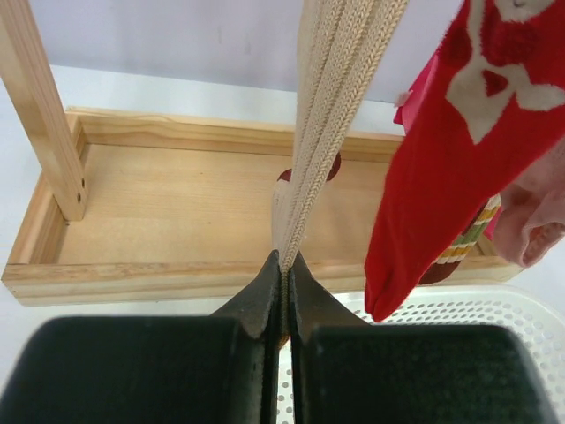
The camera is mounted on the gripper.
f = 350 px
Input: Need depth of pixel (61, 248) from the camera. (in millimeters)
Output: 352 millimeters.
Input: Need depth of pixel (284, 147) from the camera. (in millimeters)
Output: 506 millimeters.
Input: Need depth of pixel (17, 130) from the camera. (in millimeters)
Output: 440 millimeters.
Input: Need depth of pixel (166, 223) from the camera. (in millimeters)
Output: 401 millimeters.
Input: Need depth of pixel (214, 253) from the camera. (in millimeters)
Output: 391 millimeters.
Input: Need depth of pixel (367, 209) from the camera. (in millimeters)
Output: 492 millimeters.
